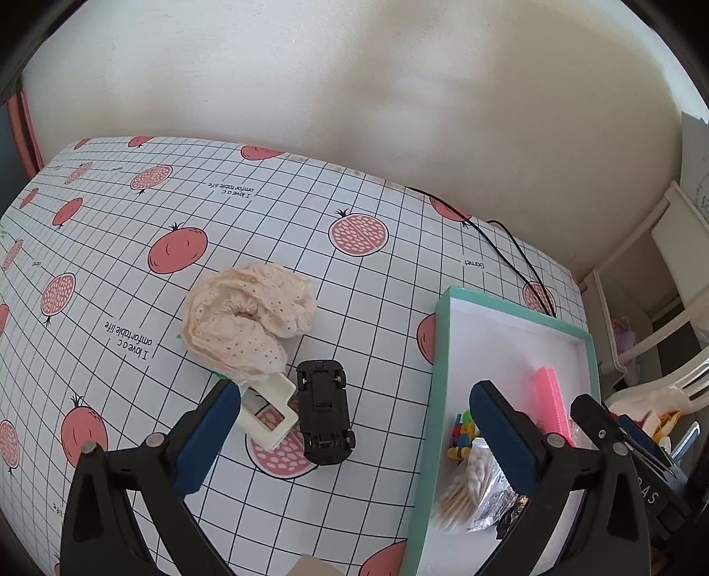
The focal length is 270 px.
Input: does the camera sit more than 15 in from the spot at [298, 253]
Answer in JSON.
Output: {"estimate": false}
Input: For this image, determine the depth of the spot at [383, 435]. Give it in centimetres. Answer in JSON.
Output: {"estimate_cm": 19.2}
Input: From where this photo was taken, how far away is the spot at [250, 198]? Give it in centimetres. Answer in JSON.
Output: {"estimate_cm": 28.7}
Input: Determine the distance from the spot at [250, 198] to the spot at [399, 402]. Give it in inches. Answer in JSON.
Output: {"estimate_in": 10.6}
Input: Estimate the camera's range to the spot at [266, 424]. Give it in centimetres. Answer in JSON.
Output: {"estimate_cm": 17.8}
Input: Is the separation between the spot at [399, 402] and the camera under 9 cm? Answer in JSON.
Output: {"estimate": false}
